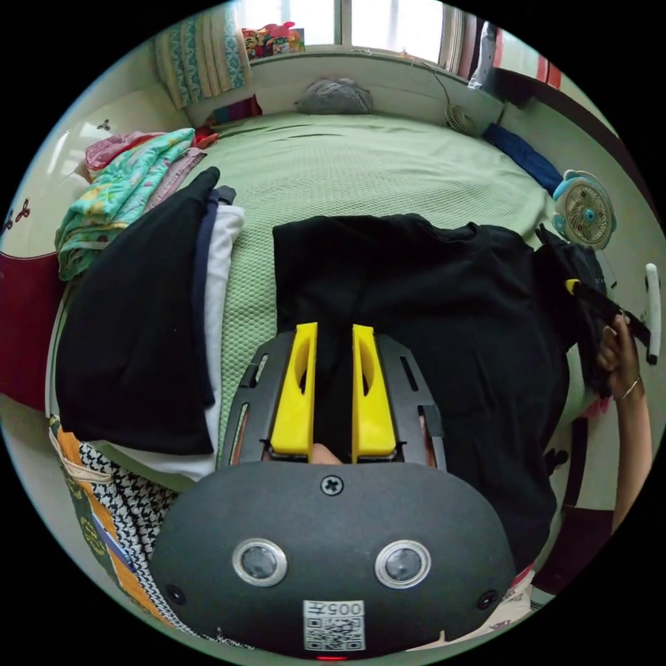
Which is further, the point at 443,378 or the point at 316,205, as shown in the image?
the point at 316,205

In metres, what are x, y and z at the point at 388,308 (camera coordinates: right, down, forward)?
(0.062, -0.035, 0.219)

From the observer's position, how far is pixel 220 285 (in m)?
0.20

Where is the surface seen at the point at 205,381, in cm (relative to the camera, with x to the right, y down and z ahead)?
(-14.1, 4.7, 18.1)

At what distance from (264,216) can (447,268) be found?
28.2 centimetres

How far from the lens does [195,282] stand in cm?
17.6

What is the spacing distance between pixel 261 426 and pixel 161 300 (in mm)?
191

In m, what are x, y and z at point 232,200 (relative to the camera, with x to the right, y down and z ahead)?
(-0.172, -0.230, 0.251)

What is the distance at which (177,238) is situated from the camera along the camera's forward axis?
0.16 m

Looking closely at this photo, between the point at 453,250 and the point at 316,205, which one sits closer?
the point at 453,250

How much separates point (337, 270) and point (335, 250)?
0.02 meters

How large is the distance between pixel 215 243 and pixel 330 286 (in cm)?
15.7

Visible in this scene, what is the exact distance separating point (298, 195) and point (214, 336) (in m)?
0.27

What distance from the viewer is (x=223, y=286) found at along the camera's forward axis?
208mm

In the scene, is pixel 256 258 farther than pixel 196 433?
Yes

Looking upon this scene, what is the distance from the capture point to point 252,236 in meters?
0.25

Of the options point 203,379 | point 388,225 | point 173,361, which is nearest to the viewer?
point 173,361

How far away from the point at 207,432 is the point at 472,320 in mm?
342

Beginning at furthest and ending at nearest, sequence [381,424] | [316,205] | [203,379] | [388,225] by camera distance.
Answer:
[316,205] > [388,225] > [203,379] > [381,424]

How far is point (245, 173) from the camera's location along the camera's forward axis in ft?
1.12

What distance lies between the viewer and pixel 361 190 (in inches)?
11.42

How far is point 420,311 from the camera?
218 millimetres

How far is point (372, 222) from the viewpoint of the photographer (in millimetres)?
204
